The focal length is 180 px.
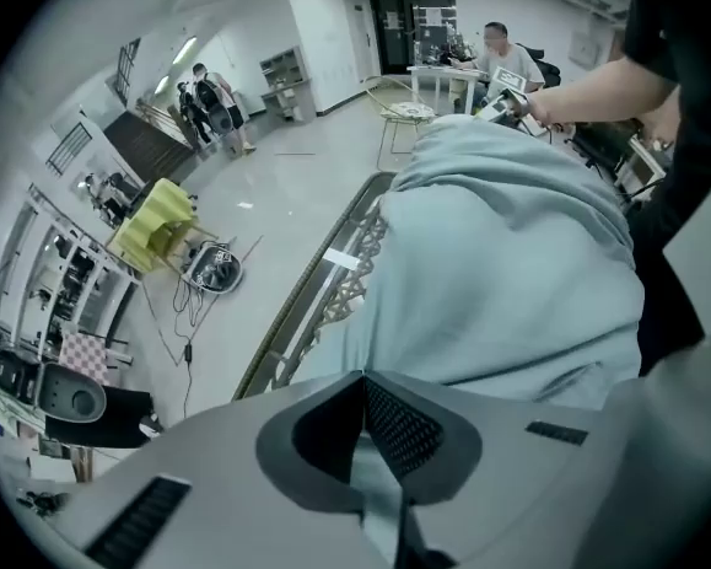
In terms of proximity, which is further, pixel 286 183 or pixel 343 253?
pixel 286 183

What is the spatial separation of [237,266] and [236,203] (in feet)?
3.31

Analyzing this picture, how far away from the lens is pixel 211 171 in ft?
7.65

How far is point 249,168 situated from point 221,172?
764 millimetres

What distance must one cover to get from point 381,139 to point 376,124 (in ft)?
1.80

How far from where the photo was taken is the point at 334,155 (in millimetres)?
1753

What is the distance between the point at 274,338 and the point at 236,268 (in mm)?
1201

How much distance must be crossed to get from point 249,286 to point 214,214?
132.8 centimetres

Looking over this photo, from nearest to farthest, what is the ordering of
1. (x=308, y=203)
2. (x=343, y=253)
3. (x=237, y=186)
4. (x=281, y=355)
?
(x=281, y=355) → (x=343, y=253) → (x=308, y=203) → (x=237, y=186)

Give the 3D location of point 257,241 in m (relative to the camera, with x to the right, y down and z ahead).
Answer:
(-0.785, -0.340, 1.366)

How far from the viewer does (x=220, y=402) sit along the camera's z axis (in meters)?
0.88

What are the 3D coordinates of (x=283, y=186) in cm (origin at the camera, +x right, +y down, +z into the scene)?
(-73.1, -97.8, 165.8)

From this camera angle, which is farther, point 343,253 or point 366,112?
point 366,112

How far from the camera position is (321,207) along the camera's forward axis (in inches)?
54.69

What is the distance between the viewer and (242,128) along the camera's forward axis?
2267 mm

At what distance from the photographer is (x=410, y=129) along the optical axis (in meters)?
1.80

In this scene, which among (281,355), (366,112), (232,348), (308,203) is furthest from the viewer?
(366,112)

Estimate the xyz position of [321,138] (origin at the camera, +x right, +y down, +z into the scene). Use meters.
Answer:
(-0.478, -1.950, 2.066)

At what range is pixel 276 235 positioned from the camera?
134.7cm

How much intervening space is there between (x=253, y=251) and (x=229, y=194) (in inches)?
48.80

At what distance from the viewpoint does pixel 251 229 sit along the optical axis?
4.779ft

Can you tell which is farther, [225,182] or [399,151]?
[225,182]

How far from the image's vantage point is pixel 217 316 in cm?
113.8
